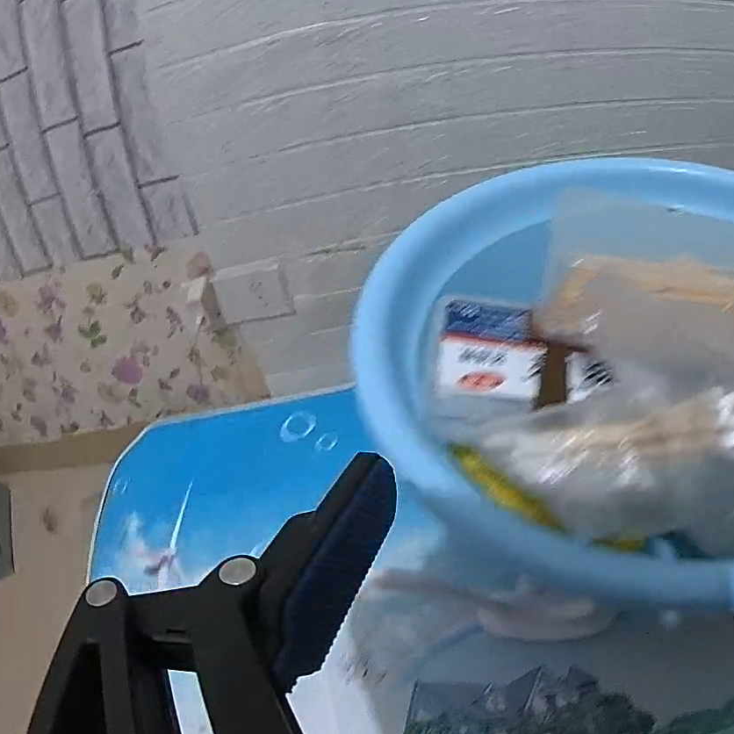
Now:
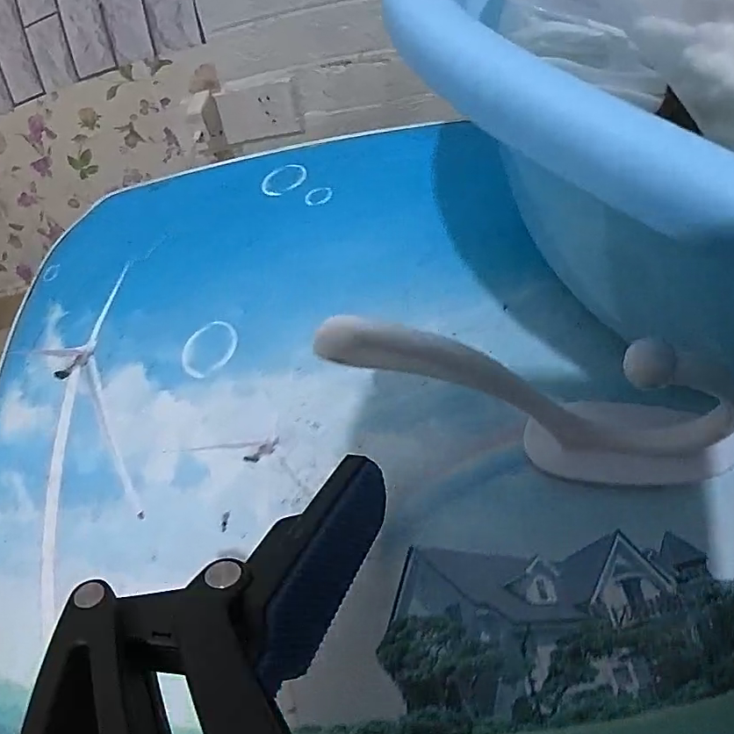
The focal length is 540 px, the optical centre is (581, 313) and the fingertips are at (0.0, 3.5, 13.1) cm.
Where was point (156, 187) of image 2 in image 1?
[195, 426]
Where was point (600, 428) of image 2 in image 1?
[523, 609]
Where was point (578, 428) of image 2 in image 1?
[511, 610]
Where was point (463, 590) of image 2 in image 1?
[448, 704]
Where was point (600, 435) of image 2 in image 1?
[523, 613]
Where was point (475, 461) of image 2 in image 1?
[451, 630]
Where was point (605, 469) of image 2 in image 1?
[531, 631]
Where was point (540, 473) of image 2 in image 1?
[491, 635]
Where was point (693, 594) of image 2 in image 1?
[589, 702]
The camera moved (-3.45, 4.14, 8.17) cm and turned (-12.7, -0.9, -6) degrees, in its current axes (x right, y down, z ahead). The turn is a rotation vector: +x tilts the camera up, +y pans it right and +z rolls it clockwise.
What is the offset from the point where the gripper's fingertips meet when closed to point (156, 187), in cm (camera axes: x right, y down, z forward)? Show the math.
Same point in image 1: (195, 426)
Lens distortion: too large to triangulate
Depth ≈ 18.6 cm
Right of the camera ≈ -19.6 cm
Down from the camera ≈ -5.8 cm
Offset = (right, down, depth) - fingertips = (-19.6, -5.8, 18.6) - (0.0, 3.5, 13.1) = (-19.6, -9.3, 5.5) cm
Would closing now pinch that exact spot? no
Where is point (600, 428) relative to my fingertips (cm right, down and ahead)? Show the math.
Same point in image 1: (523, 609)
Lens distortion: too large to triangulate
Depth ≈ 13.1 cm
Right of the camera = (x - centre x) × depth / focal length = (600 - 581) × 13.1 / 540 = 0.5 cm
Down from the camera = (y - centre y) × depth / focal length = (428 - 313) × 13.1 / 540 = 2.8 cm
Offset = (right, down, depth) - fingertips = (0.5, 2.8, 13.1) - (0.0, 3.5, 13.1) = (0.5, -0.7, 0.0) cm
Would closing now pinch that exact spot? yes
